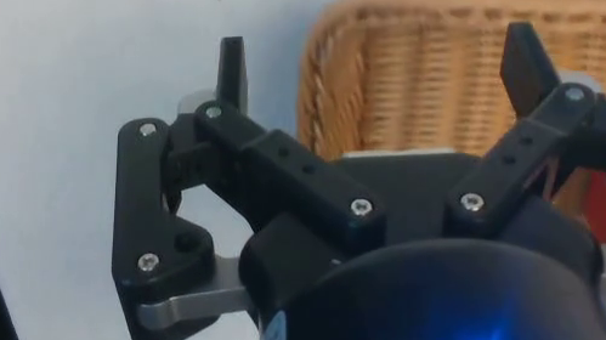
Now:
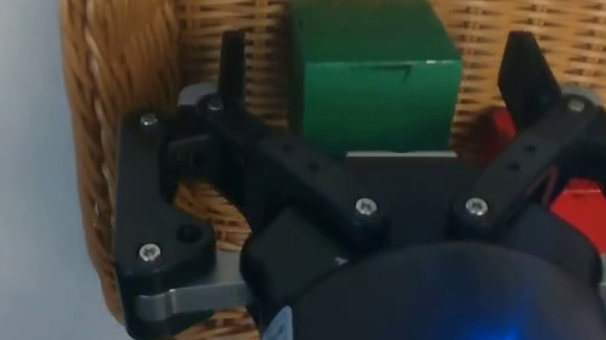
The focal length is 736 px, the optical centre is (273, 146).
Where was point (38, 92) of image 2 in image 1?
[253, 111]
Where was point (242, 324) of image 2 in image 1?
hidden
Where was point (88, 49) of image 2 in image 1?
[316, 86]
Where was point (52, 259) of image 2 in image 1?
[247, 235]
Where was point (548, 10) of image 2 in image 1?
out of view
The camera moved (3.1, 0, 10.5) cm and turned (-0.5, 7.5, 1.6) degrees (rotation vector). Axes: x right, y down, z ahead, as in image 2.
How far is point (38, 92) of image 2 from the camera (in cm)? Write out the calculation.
Same point in image 1: (253, 111)
Lens distortion: small
With the camera's turn undone = (253, 111) rotated by (0.5, -7.5, -1.6) degrees = (155, 106)
Disparity in x = 155 - 38 = 117 px
Pixels from centre = 155 - 273 = -118 px
Depth = (focal length * move right - pixels from centre * move ahead) / disparity = (736 * 3.1 - (-118) * 10.5) / 117 = (2281.6 - (-1239)) / 117 = 3520.6 / 117 = 30.1 cm
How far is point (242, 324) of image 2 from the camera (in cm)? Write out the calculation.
Same point in image 1: hidden, so can't triangulate
Depth: about 31.4 cm
